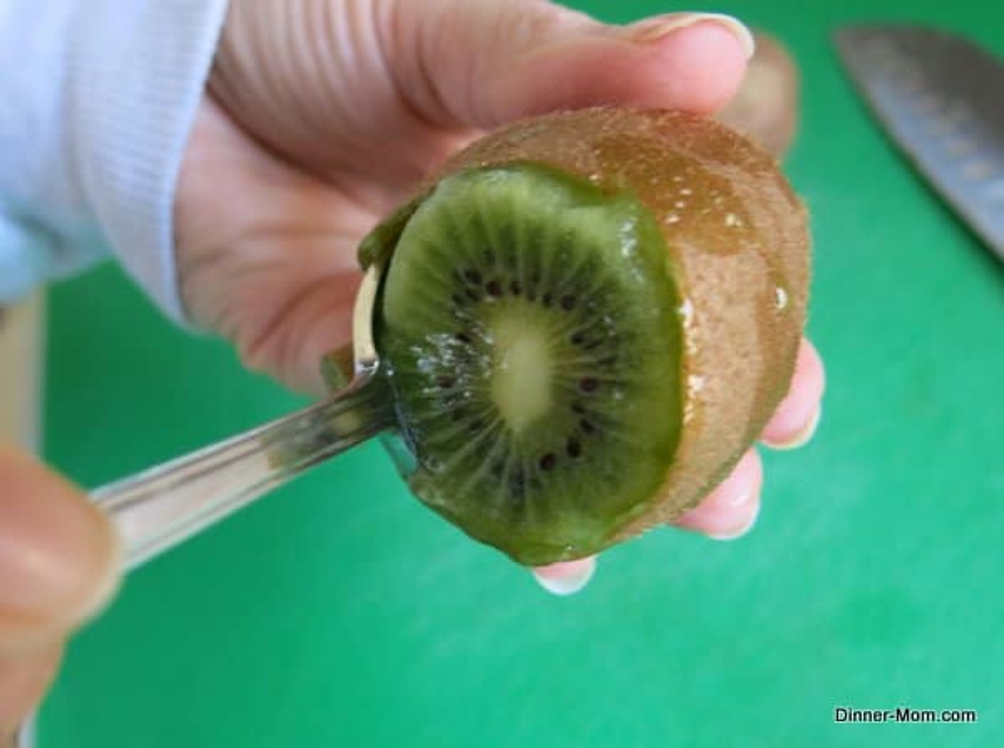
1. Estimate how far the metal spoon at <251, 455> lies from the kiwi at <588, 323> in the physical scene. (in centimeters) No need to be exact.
approx 4 cm
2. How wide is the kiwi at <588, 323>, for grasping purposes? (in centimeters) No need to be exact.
About 5 cm.
